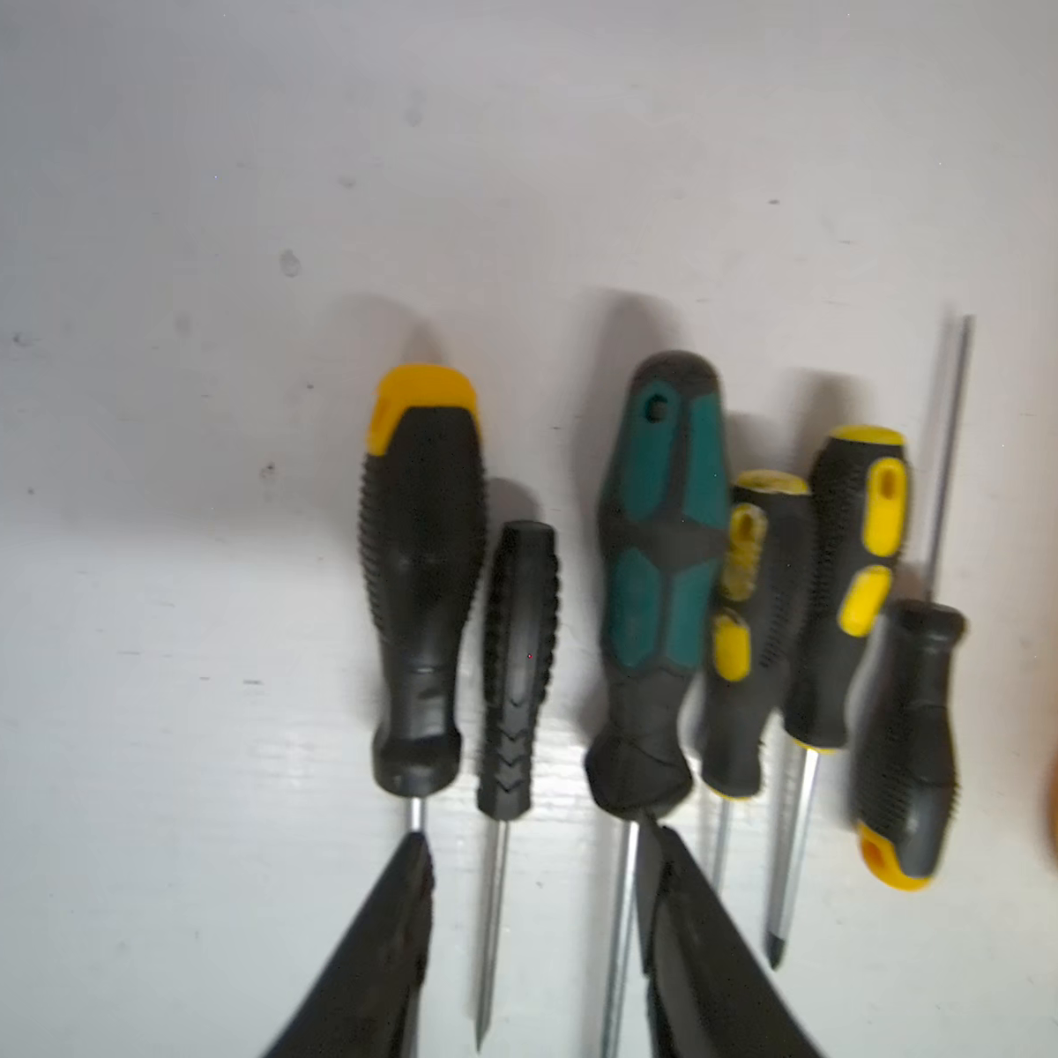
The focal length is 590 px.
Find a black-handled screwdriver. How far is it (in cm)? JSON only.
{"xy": [760, 585], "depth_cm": 14.4}
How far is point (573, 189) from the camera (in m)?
0.15
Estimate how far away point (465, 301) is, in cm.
15.0
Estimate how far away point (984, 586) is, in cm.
18.0
